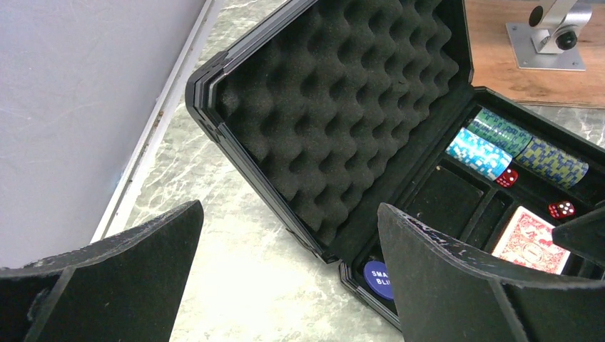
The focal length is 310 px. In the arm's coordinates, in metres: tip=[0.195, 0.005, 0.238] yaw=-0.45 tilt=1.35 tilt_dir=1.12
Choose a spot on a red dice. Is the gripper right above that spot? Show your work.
Red dice: pixel (561, 209)
Spot straight below the gripper: (293, 277)
Error right in the picture ≈ 0.319 m
Error up in the picture ≈ 0.075 m
Picture right, in the arm's axes = (cos(yaw), sin(yaw)) = (cos(-0.45), sin(-0.45)) = (0.900, -0.435)
Picture up, in the arm's axes = (-sin(yaw), cos(yaw)) = (0.435, 0.900)
Move = error right × picture right + error up × picture up = 0.319 × (0.900, -0.435) + 0.075 × (0.435, 0.900) = (0.320, -0.071) m
Goal = tip + move = (0.195, 0.005) + (0.320, -0.071) = (0.515, -0.066) m
Distance to move = √(0.320² + (-0.071)²) = 0.328 m
Lined up (within 0.02 m)? 0.328 ≥ 0.02, so no
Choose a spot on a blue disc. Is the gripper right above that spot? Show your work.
Blue disc: pixel (374, 268)
Spot straight below the gripper: (293, 277)
Error right in the picture ≈ 0.089 m
Error up in the picture ≈ 0.006 m
Picture right, in the arm's axes = (cos(yaw), sin(yaw)) = (cos(-0.45), sin(-0.45)) = (0.900, -0.435)
Picture up, in the arm's axes = (-sin(yaw), cos(yaw)) = (0.435, 0.900)
Move = error right × picture right + error up × picture up = 0.089 × (0.900, -0.435) + 0.006 × (0.435, 0.900) = (0.083, -0.033) m
Goal = tip + move = (0.195, 0.005) + (0.083, -0.033) = (0.278, -0.028) m
Distance to move = √(0.083² + (-0.033)²) = 0.089 m
Lined up (within 0.02 m)? 0.089 ≥ 0.02, so no
